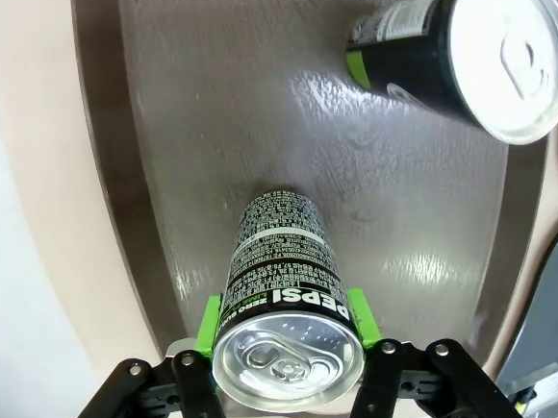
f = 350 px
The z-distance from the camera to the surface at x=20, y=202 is 20.5 centimetres.
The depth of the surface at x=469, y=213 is 22.8 centimetres.
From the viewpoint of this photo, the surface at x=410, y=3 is 9.9 centimetres away.
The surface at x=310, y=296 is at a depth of 10.8 centimetres.
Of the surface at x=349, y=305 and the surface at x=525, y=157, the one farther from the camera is the surface at x=525, y=157.
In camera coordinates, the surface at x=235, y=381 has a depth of 10.9 centimetres.
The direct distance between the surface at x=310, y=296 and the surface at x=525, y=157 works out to 20.1 centimetres.
